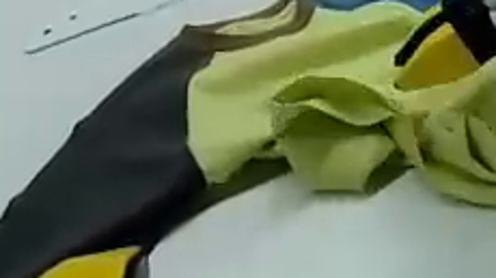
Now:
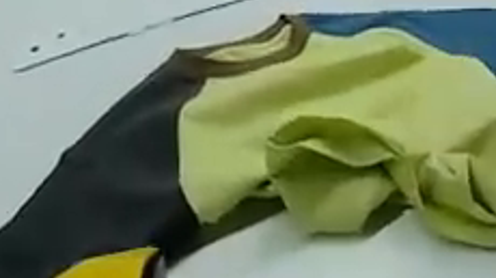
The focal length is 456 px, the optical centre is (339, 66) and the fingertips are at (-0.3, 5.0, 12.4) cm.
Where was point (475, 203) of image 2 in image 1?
[473, 160]
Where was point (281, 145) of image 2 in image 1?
[285, 104]
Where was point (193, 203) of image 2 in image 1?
[201, 165]
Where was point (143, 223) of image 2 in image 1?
[153, 185]
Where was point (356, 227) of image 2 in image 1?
[359, 185]
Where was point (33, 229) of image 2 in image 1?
[46, 197]
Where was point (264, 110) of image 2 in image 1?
[270, 79]
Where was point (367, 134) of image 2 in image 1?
[368, 93]
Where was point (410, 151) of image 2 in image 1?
[409, 110]
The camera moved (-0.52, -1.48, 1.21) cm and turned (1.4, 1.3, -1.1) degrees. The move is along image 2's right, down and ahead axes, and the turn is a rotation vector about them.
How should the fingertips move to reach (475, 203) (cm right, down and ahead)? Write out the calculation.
Same point in image 1: (473, 160)
Lens distortion: too large to triangulate
Depth ≈ 23.8 cm
Right of the camera ≈ 7.5 cm
Down from the camera ≈ 7.6 cm
From the fingertips = (right, down, depth) - fingertips = (7.5, 7.6, 23.8) - (-0.3, 5.0, 12.4) = (7.8, 2.6, 11.4) cm
Between the fingers? no
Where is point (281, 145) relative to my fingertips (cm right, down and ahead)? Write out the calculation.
Same point in image 1: (285, 104)
Lens distortion: small
Without the rotation = (285, 104) rotated by (-1.4, -1.3, 1.1) degrees = (274, 114)
Disparity in y = 114 - 145 = -31 px
Pixels from centre = 114 - 66 = 48 px
Depth = (focal length * move down - pixels from centre * move ahead) / disparity = (456 * (-1.48) - 48 * 1.21) / (-31) = (-674.88 - 58.08) / (-31) = -732.96 / (-31) = 23.6 cm
Right of the camera = (x - centre x) * depth / focal length = (281 - 339) * 23.6 / 456 = -3.0 cm
Down from the camera = (y - centre y) * depth / focal length = (145 - 66) * 23.6 / 456 = 4.1 cm
From the fingertips = (right, down, depth) - fingertips = (-3.0, 4.1, 23.6) - (-0.3, 5.0, 12.4) = (-2.7, -0.9, 11.2) cm
Between the fingers? no
